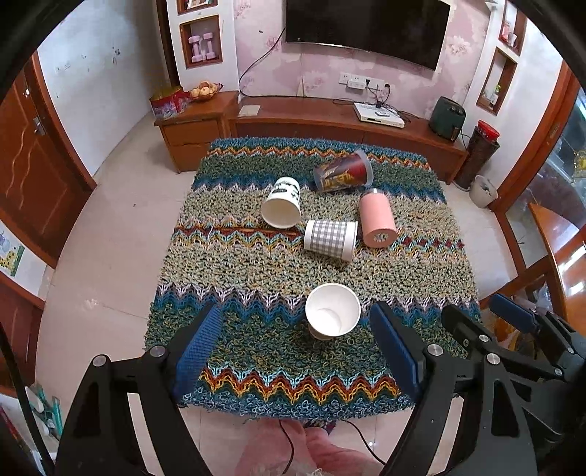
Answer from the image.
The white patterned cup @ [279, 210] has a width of 64 millimetres.
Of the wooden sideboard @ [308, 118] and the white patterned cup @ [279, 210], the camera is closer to the white patterned cup.
